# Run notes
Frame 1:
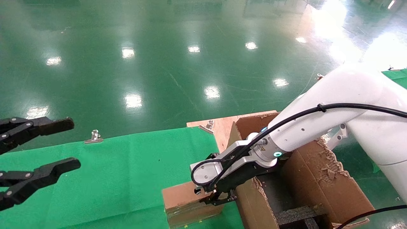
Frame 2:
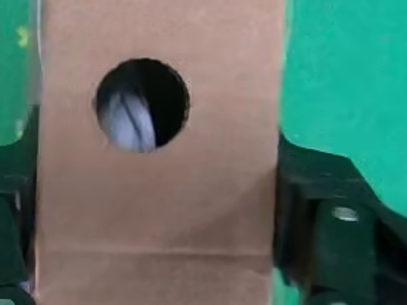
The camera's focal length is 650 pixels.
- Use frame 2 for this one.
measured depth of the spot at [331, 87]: 477 millimetres.
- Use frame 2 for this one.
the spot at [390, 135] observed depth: 487 millimetres.
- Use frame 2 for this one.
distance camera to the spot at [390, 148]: 487 millimetres.
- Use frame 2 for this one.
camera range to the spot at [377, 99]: 484 millimetres.
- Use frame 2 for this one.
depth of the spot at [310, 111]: 475 millimetres.
